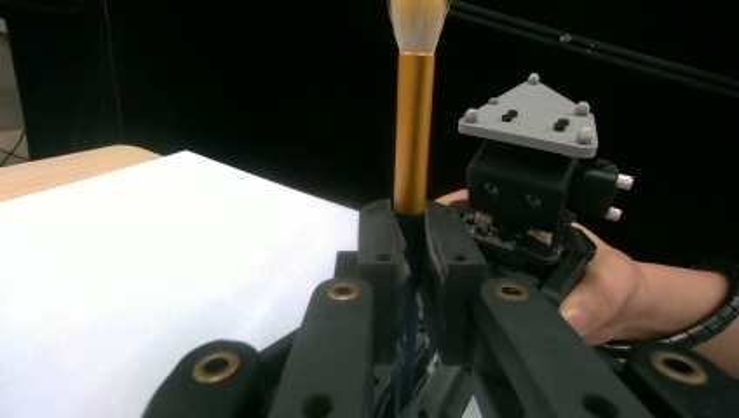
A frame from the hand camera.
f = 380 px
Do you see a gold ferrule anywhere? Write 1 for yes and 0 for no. 1
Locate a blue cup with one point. Not in this picture.
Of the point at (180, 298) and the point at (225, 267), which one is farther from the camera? point at (225, 267)
